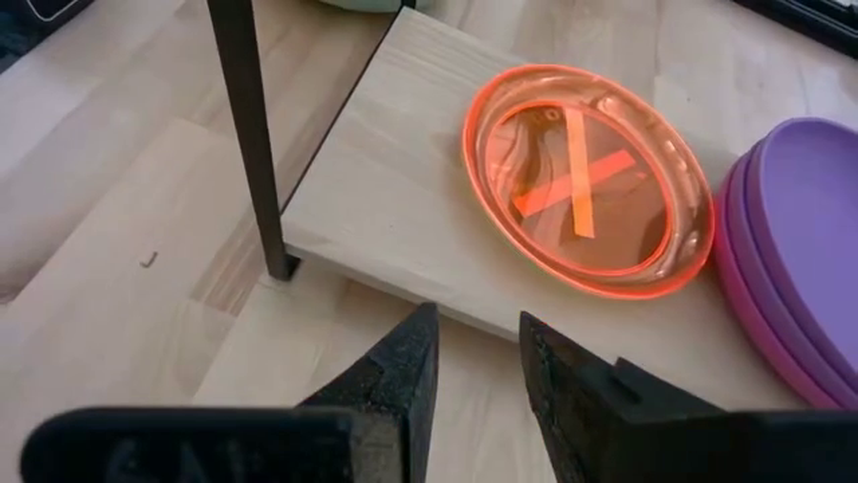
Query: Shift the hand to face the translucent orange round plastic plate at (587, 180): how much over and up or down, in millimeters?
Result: right: 82 / up: 0
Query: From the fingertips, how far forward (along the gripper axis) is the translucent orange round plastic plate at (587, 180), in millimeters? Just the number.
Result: 159
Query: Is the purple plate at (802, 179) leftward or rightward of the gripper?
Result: right
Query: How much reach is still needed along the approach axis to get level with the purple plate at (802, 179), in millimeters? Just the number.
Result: 189
